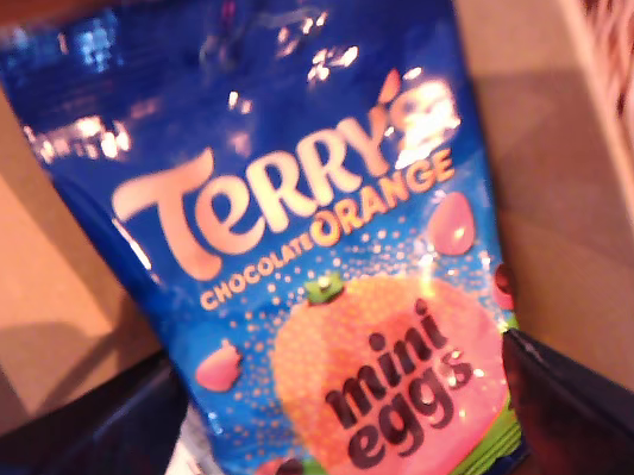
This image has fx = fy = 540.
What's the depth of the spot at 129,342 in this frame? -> 6 in.
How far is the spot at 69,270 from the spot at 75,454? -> 2 in.
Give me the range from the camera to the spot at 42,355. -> 5 in.
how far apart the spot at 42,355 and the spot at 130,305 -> 1 in.
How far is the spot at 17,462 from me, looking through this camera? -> 3 in.
